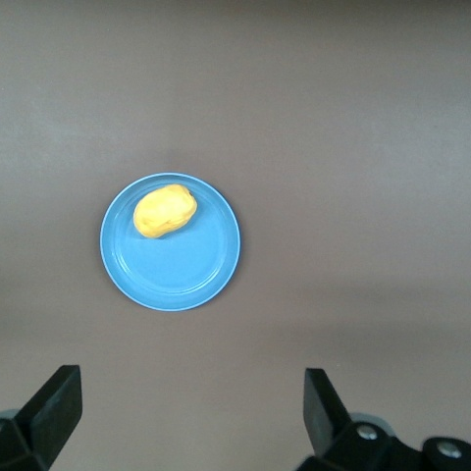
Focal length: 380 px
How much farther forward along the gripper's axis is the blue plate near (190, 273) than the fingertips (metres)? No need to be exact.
0.40
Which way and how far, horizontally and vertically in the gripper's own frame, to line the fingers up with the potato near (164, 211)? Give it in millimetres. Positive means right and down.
(-62, -53)
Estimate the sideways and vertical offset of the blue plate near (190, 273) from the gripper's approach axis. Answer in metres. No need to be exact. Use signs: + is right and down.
(-0.03, 0.04)
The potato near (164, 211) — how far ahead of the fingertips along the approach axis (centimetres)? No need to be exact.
36
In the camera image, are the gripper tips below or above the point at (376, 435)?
above
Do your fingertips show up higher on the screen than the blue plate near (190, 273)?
no
